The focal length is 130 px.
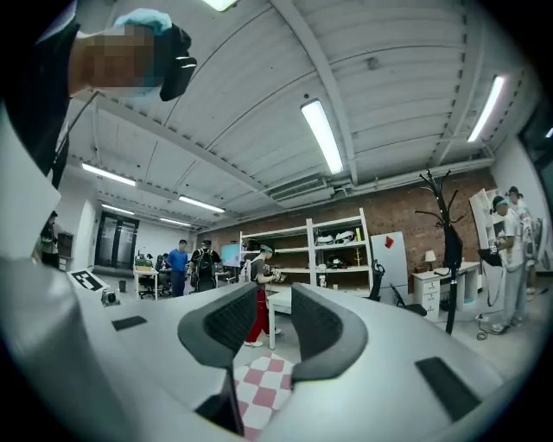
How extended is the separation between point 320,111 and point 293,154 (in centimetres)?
110.9

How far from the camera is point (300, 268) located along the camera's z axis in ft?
9.595

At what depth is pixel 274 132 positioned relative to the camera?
166.5cm

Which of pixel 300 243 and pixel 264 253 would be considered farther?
pixel 300 243

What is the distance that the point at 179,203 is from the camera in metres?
3.713

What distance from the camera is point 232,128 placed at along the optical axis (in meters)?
1.554

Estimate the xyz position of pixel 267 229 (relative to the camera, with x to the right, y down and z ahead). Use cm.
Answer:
(-27.0, 29.5, 404.5)

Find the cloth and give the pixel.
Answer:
(263,381)

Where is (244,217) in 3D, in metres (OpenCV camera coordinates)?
(-1.156, -0.098, 4.768)

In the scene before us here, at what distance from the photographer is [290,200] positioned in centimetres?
309.5

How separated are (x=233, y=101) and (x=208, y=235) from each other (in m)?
6.349

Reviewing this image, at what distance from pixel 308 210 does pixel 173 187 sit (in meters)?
3.630

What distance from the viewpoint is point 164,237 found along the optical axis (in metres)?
4.951

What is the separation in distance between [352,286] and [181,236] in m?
7.090

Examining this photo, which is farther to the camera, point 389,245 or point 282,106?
point 389,245

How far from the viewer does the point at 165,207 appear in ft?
13.053

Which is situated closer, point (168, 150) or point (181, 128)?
point (181, 128)

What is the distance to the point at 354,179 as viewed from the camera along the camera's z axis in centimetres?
237.1
